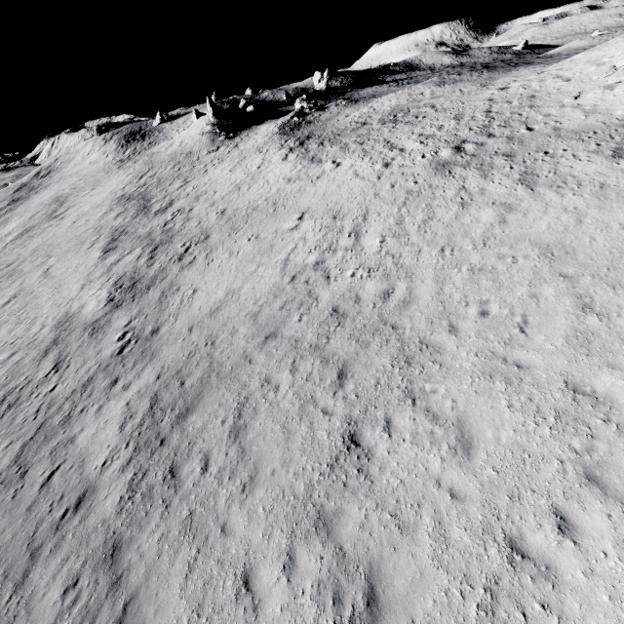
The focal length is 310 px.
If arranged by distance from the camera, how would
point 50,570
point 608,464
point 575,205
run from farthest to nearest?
point 575,205 → point 50,570 → point 608,464

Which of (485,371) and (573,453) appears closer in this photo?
(573,453)

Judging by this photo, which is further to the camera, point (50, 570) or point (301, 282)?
point (301, 282)

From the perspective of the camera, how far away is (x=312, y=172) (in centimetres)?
2600

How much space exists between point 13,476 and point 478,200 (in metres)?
22.6

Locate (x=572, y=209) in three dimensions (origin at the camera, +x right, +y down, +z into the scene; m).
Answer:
(10.65, -4.20, 12.73)

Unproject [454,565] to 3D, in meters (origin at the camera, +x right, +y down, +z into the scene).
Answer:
(2.91, 5.15, 6.35)

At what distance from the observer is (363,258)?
15484 millimetres

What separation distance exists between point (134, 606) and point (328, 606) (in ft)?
15.4

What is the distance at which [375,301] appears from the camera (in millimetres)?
13062

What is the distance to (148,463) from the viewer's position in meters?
10.3

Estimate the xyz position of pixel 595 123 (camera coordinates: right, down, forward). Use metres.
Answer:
(14.87, -9.90, 16.38)

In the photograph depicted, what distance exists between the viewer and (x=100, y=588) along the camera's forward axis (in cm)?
781

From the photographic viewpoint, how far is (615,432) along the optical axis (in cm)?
698

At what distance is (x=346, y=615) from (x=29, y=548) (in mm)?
9328

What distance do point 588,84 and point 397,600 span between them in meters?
28.6

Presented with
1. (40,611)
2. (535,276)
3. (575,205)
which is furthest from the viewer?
(575,205)

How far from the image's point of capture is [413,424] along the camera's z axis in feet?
29.0

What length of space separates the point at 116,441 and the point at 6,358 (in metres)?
12.4

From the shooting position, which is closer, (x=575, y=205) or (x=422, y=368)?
(x=422, y=368)

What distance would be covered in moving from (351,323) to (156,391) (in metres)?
8.42

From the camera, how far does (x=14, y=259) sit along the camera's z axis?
32.9 meters

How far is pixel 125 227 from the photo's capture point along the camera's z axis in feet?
96.1
